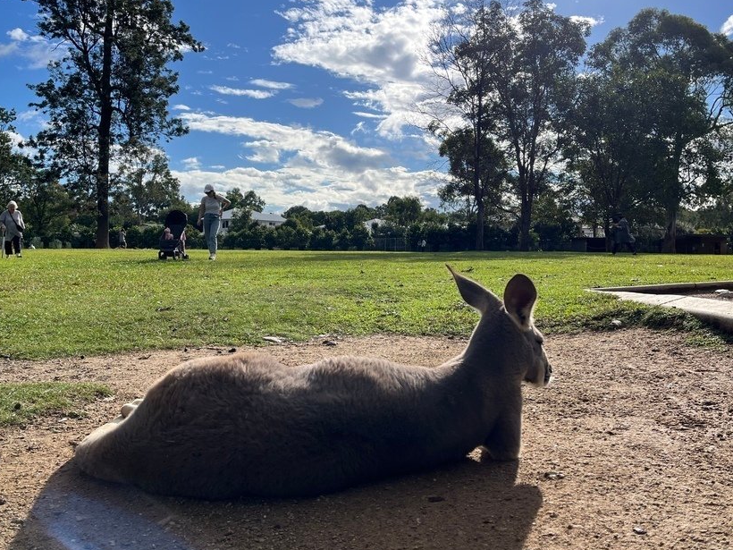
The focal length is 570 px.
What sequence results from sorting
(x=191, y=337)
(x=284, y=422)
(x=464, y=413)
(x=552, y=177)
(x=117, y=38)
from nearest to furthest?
1. (x=284, y=422)
2. (x=464, y=413)
3. (x=191, y=337)
4. (x=117, y=38)
5. (x=552, y=177)

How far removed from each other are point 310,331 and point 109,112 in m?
38.0

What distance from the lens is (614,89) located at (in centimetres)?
4521

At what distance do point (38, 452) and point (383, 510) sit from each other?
8.00 ft

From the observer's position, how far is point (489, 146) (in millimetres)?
47465

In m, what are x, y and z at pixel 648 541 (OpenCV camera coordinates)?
(1.37, 1.30, 2.84)

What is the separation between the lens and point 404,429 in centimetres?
340

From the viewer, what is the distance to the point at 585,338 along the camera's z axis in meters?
7.49

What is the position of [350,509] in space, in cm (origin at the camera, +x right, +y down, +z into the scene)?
(-9, 130, 318)

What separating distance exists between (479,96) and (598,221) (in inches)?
660

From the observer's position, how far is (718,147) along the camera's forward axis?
48120 mm

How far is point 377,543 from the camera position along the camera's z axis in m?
2.85

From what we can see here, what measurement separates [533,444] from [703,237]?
51.8 m

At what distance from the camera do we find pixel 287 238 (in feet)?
204

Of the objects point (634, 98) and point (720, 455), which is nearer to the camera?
point (720, 455)

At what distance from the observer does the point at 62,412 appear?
454 centimetres

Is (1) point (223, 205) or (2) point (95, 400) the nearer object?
(2) point (95, 400)

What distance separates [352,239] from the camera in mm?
63675

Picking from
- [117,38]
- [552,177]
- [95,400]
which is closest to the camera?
[95,400]

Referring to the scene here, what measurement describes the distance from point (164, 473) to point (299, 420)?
0.81m

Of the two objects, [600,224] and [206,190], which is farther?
[600,224]

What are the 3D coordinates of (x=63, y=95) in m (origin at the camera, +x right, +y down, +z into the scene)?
(-20.71, -12.25, 38.53)

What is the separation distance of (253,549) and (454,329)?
5477 millimetres
